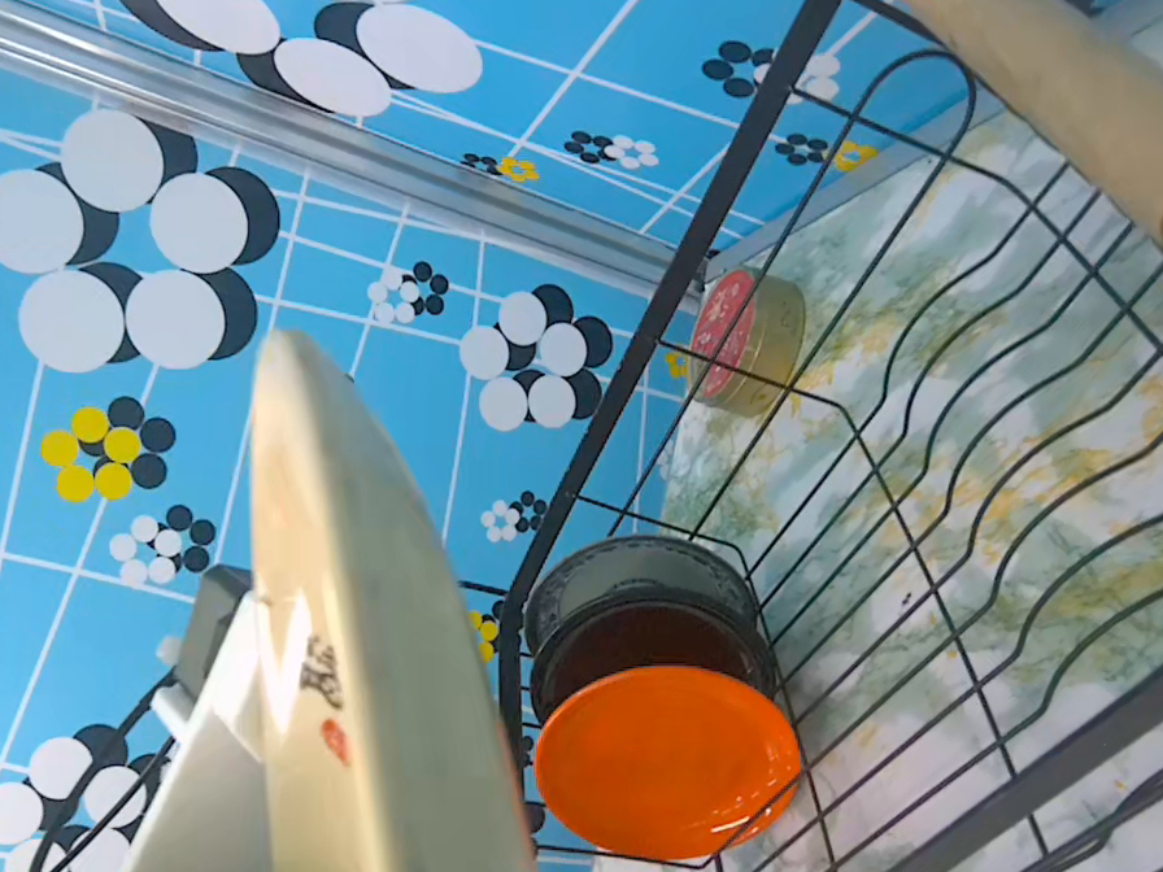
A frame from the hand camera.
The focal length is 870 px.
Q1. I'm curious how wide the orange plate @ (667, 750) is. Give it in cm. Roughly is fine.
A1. 15 centimetres

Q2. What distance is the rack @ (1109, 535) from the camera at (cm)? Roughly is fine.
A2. About 36 centimetres from the camera.

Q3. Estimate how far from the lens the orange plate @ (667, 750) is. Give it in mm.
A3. Roughly 511 millimetres from the viewpoint.

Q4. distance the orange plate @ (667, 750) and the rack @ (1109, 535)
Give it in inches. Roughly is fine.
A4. Around 10 inches.

